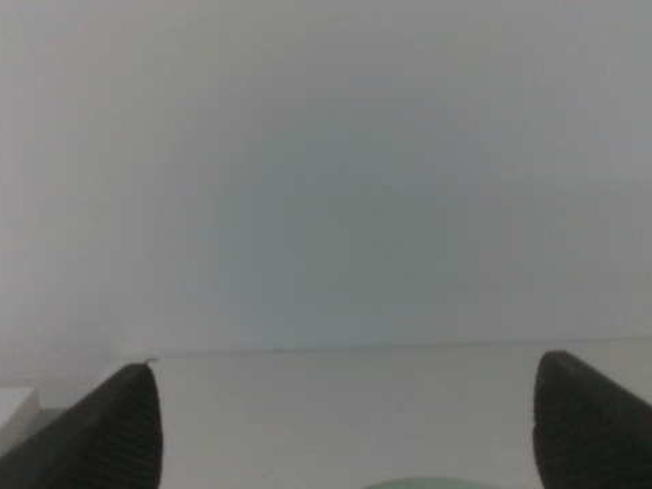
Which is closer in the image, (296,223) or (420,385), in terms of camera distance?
(420,385)

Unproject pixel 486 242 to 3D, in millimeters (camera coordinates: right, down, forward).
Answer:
(165, -2, 628)

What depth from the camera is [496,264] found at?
2.085 ft

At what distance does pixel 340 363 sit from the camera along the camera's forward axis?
63.0 centimetres

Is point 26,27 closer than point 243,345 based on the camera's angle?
Yes

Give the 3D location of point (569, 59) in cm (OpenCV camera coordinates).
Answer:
(22.9, -17.4, 57.7)

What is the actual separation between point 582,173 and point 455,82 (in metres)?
0.16

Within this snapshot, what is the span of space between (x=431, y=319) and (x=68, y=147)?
1.323ft

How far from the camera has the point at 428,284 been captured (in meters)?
0.64

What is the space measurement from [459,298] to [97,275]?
0.38m

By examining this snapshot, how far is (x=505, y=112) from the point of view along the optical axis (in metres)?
0.59

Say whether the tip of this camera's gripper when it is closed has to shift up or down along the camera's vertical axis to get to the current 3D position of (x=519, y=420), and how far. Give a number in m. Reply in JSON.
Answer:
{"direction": "down", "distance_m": 0.118}

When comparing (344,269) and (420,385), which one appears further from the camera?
(344,269)

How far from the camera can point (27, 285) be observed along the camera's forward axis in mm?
636

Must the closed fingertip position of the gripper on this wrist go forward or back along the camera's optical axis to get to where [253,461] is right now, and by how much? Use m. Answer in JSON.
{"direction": "forward", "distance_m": 0.353}

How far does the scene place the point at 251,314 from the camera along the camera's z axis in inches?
25.54

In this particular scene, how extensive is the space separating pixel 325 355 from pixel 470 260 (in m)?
0.18

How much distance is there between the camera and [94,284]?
0.64 m

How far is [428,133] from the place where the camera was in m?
0.60

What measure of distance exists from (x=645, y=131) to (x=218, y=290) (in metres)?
0.45

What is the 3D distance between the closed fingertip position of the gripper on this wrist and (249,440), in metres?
0.41

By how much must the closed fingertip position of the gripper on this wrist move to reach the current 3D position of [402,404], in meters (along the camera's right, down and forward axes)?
(0.063, 0.113, 0.429)

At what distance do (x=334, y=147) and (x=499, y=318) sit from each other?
0.831 ft

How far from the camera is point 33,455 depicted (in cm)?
8.4

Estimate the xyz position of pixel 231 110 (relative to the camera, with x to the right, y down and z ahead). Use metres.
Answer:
(-0.090, -0.128, 0.589)
